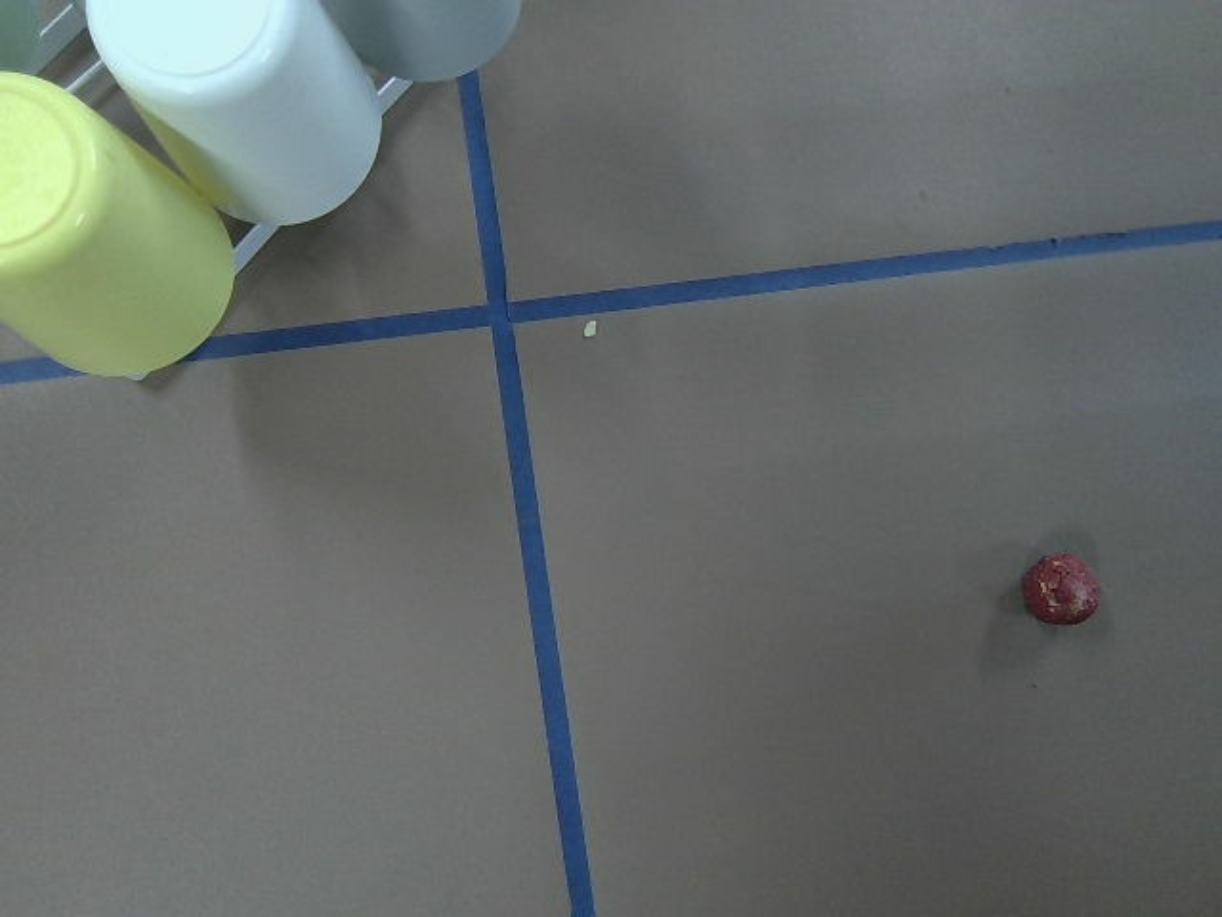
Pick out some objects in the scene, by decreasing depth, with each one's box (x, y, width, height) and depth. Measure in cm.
white metal rack: [34, 4, 378, 267]; 38.8 cm
small red ball: [1022, 554, 78, 71]; 37.7 cm
white cup: [88, 0, 294, 225]; 25.5 cm
yellow cup: [0, 73, 235, 303]; 24.9 cm

